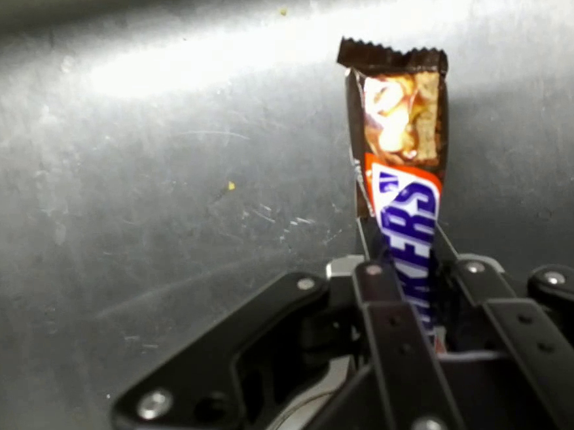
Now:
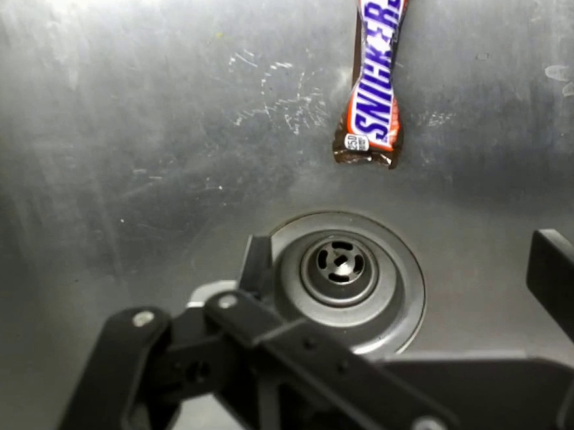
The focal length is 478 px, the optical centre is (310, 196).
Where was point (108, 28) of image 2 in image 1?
[104, 178]
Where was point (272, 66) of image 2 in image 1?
[292, 222]
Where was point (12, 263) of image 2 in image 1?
out of view
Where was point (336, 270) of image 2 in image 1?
out of view
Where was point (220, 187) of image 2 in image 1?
hidden
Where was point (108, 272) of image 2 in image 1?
out of view
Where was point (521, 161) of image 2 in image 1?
out of view
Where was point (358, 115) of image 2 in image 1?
hidden
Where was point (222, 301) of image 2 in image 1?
on the gripper
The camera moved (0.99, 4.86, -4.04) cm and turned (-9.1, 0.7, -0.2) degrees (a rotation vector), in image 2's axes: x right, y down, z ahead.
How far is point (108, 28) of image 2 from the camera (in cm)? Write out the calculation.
Match in image 1: (104, 178)
Lens distortion: small
With the camera's turn undone = (104, 178) rotated by (9.1, -0.7, 0.2) degrees = (93, 100)
Disparity in y = 100 - 28 = 72 px
Pixels from centre = 100 - 196 = -96 px
Depth = (focal length * move down - pixels from centre * move ahead) / disparity = (478 * 4.86 - (-96) * (-4.04)) / 72 = (2323.08 - 387.84) / 72 = 1935.24 / 72 = 26.9 cm
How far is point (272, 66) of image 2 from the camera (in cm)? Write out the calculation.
Match in image 1: (292, 222)
Lens distortion: small
With the camera's turn undone = (292, 222) rotated by (9.1, -0.7, 0.2) degrees = (286, 146)
Disparity in y = 146 - 66 = 80 px
Pixels from centre = 146 - 196 = -50 px
Depth = (focal length * move down - pixels from centre * move ahead) / disparity = (478 * 4.86 - (-50) * (-4.04)) / 80 = (2323.08 - 202) / 80 = 2121.08 / 80 = 26.5 cm
